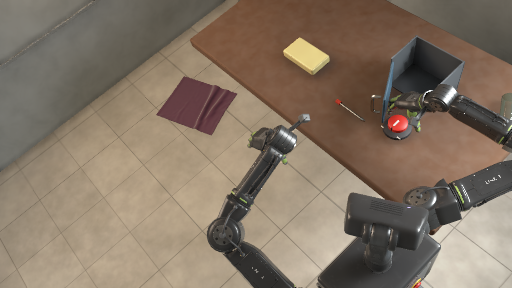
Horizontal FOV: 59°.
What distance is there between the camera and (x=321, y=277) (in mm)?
1130

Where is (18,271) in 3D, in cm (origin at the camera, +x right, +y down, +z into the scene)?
(-132.4, 71.1, 251.0)

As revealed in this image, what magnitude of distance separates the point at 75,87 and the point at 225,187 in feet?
4.04

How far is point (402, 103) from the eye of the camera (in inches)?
56.20

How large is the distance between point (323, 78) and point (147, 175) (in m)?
1.36

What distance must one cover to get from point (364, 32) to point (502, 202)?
3.671 feet

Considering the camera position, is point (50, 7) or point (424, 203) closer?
point (424, 203)

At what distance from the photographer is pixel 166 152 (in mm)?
2738

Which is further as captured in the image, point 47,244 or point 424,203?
point 47,244

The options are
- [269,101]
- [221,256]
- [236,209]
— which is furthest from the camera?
[221,256]

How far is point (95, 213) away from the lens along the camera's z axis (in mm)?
2610

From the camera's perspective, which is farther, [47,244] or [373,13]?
[47,244]

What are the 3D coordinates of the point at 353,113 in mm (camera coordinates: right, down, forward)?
(356, -111, 1644)

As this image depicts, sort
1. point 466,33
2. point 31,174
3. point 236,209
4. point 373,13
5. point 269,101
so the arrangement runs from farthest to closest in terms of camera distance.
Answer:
1. point 31,174
2. point 466,33
3. point 373,13
4. point 269,101
5. point 236,209

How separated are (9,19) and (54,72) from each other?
43.2cm

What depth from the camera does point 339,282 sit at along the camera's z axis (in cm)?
111.5

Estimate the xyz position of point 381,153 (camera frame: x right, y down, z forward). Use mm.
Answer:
(432, 33, 1549)

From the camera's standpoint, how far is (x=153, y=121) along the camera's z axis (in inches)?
113.51

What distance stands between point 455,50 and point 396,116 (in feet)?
1.33

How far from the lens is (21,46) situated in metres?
2.52

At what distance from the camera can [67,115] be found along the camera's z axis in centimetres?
300.5

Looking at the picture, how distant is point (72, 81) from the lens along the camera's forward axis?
2.88m

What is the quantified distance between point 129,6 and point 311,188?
1609mm
